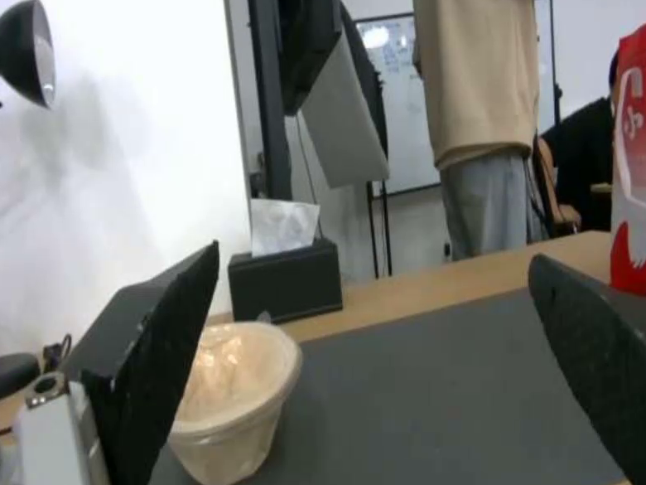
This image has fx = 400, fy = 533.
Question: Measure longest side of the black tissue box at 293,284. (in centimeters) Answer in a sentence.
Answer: At its longest, the black tissue box at 293,284 measures roughly 19.6cm.

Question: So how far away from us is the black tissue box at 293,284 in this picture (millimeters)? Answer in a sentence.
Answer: The camera is separated from the black tissue box at 293,284 by 728mm.

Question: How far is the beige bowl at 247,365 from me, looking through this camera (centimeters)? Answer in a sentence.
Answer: The beige bowl at 247,365 has a depth from the camera of 45.5cm.

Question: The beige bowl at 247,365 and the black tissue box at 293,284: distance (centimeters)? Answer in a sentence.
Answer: Taking depth into account, the beige bowl at 247,365 and the black tissue box at 293,284 are 28.1cm apart.

